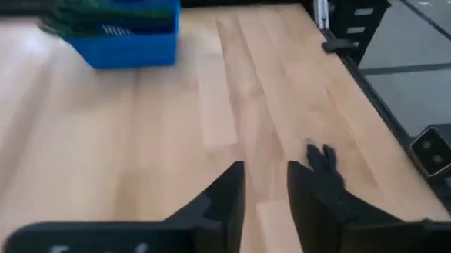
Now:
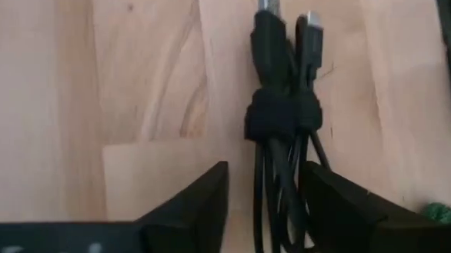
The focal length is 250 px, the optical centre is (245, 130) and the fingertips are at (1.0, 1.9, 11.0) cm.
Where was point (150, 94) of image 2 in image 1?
[270, 182]
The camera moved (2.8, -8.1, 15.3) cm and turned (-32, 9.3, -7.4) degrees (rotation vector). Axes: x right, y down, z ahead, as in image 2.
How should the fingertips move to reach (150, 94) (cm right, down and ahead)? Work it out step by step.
Same point in image 1: (270, 182)
Lens distortion: small
Corrected for the turn = (270, 182) rotated by (32, -9.3, 7.4) degrees = (231, 38)
Disparity in x = 231 - 150 = 81 px
Pixels from centre = 231 - 245 = -14 px
Depth = (focal length × move right - pixels from centre × move ahead) / disparity = (250 × 2.8 - (-14) × 15.3) / 81 = (700 - (-214.2)) / 81 = 914.2 / 81 = 11.3 cm
Right of the camera = (x - centre x) × depth / focal length = (150 - 245) × 11.3 / 250 = -4.3 cm
Down from the camera = (y - centre y) × depth / focal length = (94 - 130) × 11.3 / 250 = -1.6 cm
Offset = (right, down, depth) - fingertips = (-4.3, -1.6, 11.3) - (1.0, 1.9, 11.0) = (-5.3, -3.5, 0.3) cm
Would the fingertips close on that exact spot? no
